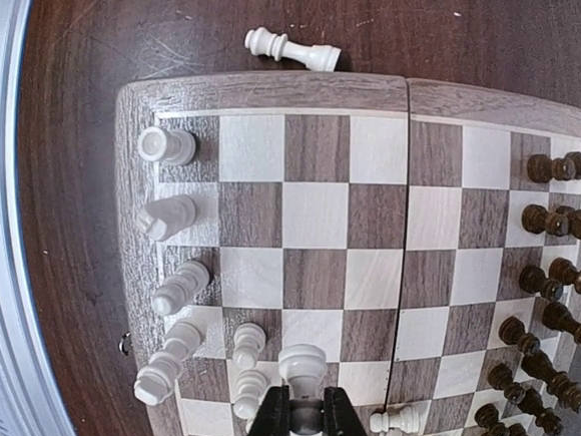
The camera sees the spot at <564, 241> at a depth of 15.4 cm.
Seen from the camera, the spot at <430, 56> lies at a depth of 16.6 cm.
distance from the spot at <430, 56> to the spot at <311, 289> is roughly 14.3 cm
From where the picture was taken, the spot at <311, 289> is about 16.0 cm away.
